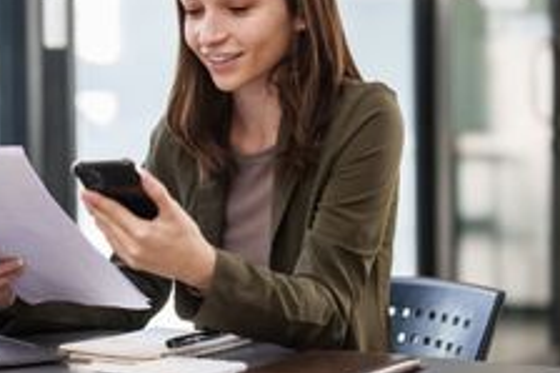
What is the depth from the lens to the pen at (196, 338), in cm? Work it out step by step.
Opposite edges: (166, 347), (220, 332)
True size across the view ≈ 6.7 cm
Size in the image = √((220 − 166)² + (347 − 332)²) = 56 px
Focal length ≈ 1850 px
Distance from the camera = focal length × true size / size in the image = 1850 × 6.7 / 56 = 221.3 cm
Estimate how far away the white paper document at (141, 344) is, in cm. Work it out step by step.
Opposite edges: (61, 353), (239, 336)
True size across the view ≈ 21.4 cm
Size in the image = √((239 − 61)² + (353 − 336)²) = 179 px
Distance from the camera = focal length × true size / size in the image = 1850 × 21.4 / 179 = 221.2 cm
